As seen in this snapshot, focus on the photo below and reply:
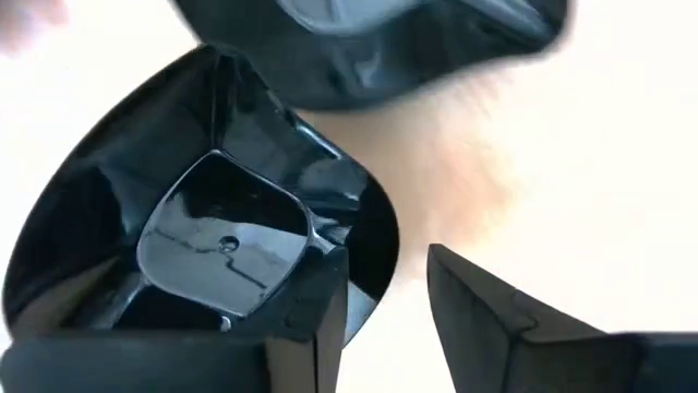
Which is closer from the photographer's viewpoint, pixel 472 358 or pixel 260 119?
pixel 472 358

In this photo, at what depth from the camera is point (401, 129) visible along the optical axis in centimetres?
11.1

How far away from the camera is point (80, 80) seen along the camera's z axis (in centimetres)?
11.1

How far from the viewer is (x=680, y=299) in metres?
0.114

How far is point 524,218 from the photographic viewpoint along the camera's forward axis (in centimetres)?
11.4

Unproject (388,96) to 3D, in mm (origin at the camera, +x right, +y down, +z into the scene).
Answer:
(12, -31, 107)

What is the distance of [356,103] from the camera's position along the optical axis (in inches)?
4.25

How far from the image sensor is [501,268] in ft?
0.390

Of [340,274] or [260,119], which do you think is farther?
[260,119]

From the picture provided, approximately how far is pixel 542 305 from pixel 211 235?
3.57 inches

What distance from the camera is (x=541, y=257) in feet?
0.384

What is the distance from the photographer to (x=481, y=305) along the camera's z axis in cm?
7.0

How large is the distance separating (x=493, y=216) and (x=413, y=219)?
0.025 m

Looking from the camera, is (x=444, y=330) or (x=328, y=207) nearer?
(x=444, y=330)

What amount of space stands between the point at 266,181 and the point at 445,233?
0.060m

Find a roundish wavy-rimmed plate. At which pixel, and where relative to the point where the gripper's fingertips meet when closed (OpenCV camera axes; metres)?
(207,218), offset (-0.054, -0.012, 0.000)

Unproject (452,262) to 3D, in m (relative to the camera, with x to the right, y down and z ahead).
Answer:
(0.027, 0.017, 0.093)

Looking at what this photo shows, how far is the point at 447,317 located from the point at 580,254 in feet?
0.195
